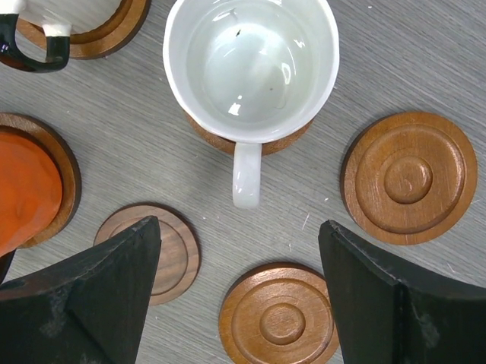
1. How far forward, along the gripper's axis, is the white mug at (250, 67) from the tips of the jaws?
14.2cm
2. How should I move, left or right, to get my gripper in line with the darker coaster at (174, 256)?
Left
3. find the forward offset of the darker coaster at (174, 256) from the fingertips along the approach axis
4.9cm
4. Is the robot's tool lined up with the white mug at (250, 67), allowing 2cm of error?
Yes
